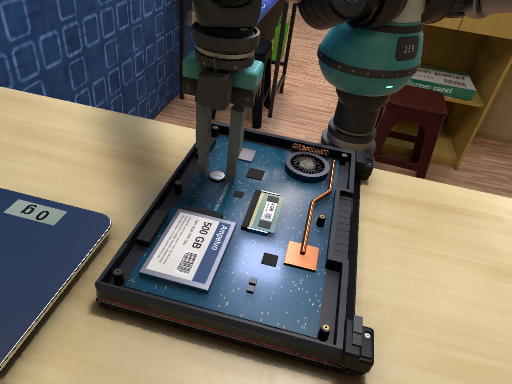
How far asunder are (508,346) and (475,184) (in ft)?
6.875

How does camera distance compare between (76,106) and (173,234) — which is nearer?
(173,234)

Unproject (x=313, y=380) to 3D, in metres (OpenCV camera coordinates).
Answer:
(0.049, 0.161, 0.343)

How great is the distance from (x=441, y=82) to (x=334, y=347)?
2.141 m

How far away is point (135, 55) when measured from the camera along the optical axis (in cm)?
201.2

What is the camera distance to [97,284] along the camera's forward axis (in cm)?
36.1

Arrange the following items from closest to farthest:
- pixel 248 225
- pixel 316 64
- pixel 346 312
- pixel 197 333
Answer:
pixel 197 333
pixel 346 312
pixel 248 225
pixel 316 64

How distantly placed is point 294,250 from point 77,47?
1471 mm

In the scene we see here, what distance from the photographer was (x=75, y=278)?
1.308 ft

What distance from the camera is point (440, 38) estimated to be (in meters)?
2.396

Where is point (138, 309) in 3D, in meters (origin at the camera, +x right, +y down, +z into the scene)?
(-0.106, 0.106, 0.362)

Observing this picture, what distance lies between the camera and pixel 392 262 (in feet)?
1.525

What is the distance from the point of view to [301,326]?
36.4 centimetres

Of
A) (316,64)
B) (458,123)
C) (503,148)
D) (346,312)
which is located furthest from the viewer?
(316,64)

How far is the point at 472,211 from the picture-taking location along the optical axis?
560mm

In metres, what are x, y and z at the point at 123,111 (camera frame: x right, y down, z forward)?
(-0.668, -0.406, 2.023)

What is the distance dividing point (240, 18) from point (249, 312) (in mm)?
282

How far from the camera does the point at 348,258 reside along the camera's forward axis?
0.449m

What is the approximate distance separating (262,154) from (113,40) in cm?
149.6

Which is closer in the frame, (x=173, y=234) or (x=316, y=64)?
(x=173, y=234)

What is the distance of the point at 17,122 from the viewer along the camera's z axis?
0.611 m

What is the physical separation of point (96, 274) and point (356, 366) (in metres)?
0.262

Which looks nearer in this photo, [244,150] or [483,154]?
[244,150]
